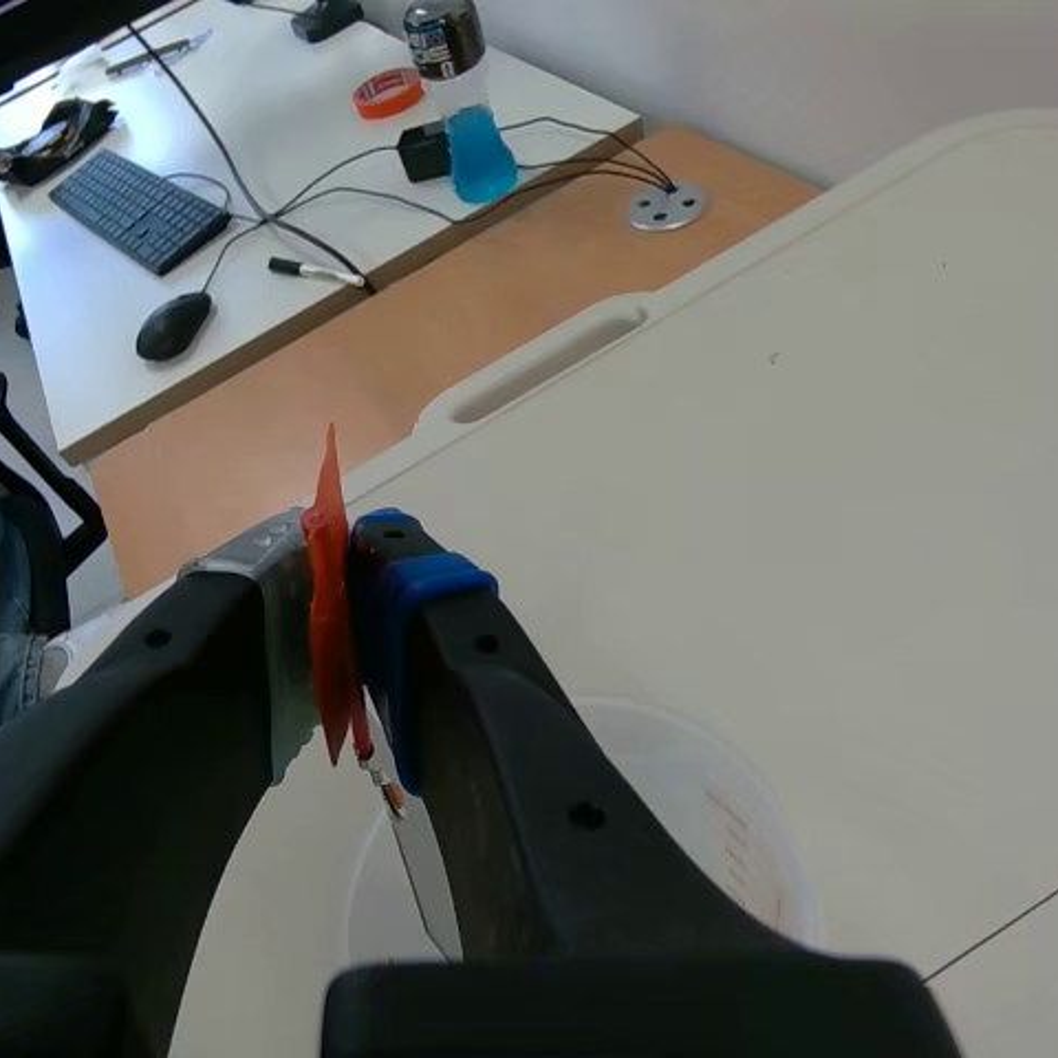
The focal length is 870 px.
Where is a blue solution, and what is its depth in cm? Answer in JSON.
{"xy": [486, 166], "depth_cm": 89.2}
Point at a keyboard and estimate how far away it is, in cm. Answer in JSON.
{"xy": [133, 208], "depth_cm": 113.0}
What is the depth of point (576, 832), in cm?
6.4
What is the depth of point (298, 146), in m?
1.11
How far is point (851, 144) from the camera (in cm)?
70.1
